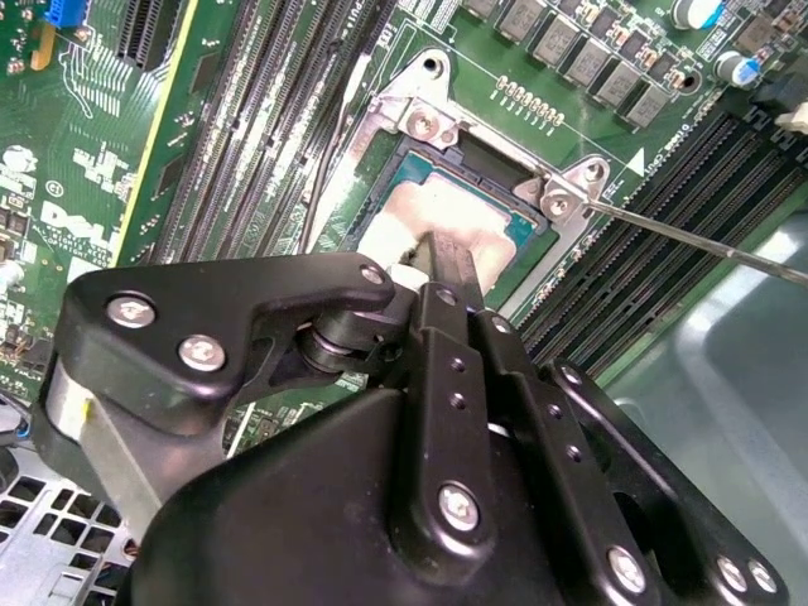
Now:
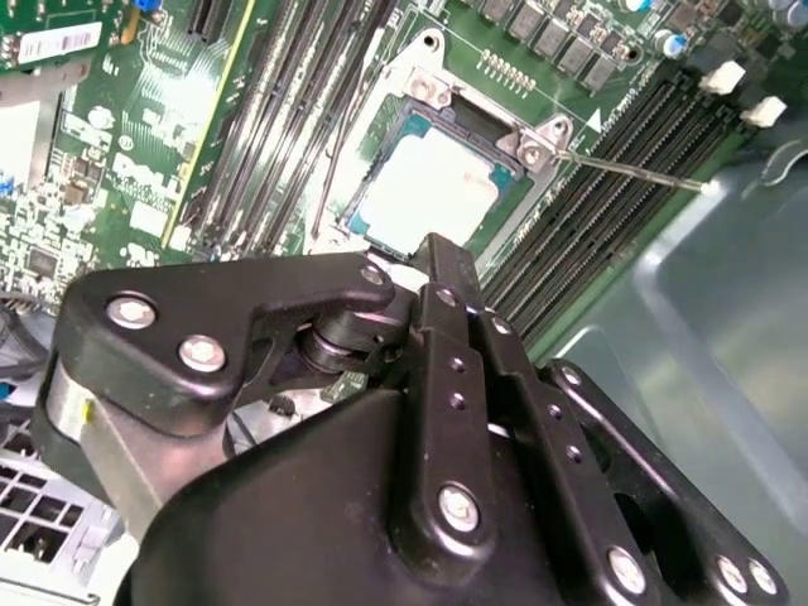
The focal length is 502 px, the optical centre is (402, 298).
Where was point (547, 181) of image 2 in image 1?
[575, 234]
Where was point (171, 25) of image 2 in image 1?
[100, 46]
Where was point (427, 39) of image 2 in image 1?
[428, 63]
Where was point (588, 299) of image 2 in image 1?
[620, 367]
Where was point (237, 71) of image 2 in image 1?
[180, 106]
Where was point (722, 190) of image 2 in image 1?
[794, 242]
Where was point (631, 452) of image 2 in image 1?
on the gripper
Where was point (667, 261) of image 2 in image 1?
[718, 324]
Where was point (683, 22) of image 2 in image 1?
[756, 41]
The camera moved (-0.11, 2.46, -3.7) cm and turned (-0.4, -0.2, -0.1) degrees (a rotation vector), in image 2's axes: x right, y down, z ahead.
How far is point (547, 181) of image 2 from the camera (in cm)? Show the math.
In image 1: (575, 234)
Lens distortion: small
With the camera's turn undone = (575, 234) rotated by (0.4, 0.2, 0.1) degrees = (577, 231)
Parallax in y = 231 - 181 = 50 px
Pixels from centre = 231 - 298 = -67 px
Depth = (focal length * move down - pixels from centre * move ahead) / parallax = (502 * 2.46 - (-67) * (-3.7)) / 50 = (1234.92 - 247.9) / 50 = 987.02 / 50 = 19.7 cm
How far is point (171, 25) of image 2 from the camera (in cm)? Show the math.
In image 1: (100, 46)
Lens distortion: small
With the camera's turn undone = (100, 46) rotated by (0.4, 0.2, 0.1) degrees = (102, 42)
Parallax in x = 102 - 171 = -69 px
Pixels from centre = 102 - 402 = -300 px
Depth = (focal length * move right - pixels from centre * move ahead) / parallax = (502 * (-0.11) - (-300) * (-3.7)) / (-69) = (-55.22 - 1110) / (-69) = -1165.22 / (-69) = 16.9 cm
